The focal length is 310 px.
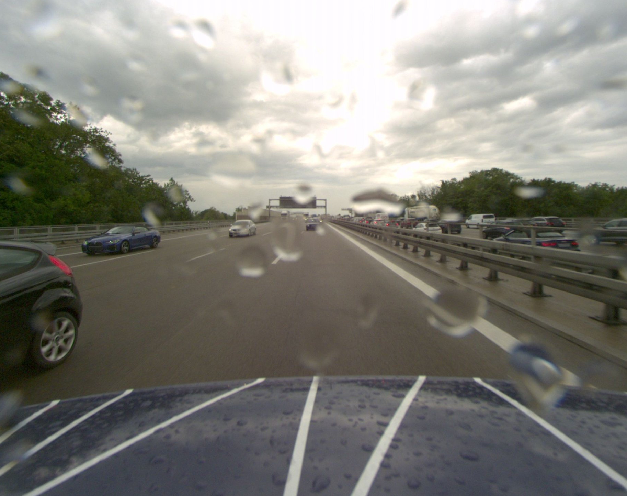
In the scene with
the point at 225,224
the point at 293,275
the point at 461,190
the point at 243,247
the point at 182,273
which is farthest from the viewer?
the point at 461,190

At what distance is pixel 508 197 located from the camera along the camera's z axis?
6807 cm

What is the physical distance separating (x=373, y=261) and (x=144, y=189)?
1558 inches

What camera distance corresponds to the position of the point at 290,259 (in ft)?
40.8

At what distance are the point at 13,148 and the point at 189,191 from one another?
23.5 meters

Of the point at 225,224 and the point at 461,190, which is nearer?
the point at 225,224

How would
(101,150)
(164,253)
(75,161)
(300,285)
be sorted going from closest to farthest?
(300,285) → (164,253) → (75,161) → (101,150)

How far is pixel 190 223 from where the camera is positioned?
1831 inches

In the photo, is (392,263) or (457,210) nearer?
(392,263)

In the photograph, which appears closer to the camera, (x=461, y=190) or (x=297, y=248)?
(x=297, y=248)

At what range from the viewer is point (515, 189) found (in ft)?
208

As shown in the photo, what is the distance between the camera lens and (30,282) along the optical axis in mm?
3586

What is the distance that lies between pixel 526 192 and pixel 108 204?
71534 millimetres

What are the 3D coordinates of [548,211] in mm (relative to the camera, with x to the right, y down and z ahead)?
(46308, -7263, 60383)

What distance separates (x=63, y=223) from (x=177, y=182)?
21624 mm

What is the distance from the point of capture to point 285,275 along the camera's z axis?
9123 millimetres

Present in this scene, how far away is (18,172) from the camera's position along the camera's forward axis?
2643 cm

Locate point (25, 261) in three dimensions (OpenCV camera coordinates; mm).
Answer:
(-3058, 135, 3391)

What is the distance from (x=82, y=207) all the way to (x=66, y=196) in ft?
8.31

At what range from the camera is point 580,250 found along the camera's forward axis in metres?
12.5

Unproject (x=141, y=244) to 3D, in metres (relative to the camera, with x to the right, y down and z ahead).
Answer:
(-9.18, -0.22, 16.87)

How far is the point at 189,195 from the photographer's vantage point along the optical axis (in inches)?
1971

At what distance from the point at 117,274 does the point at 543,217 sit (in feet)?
240
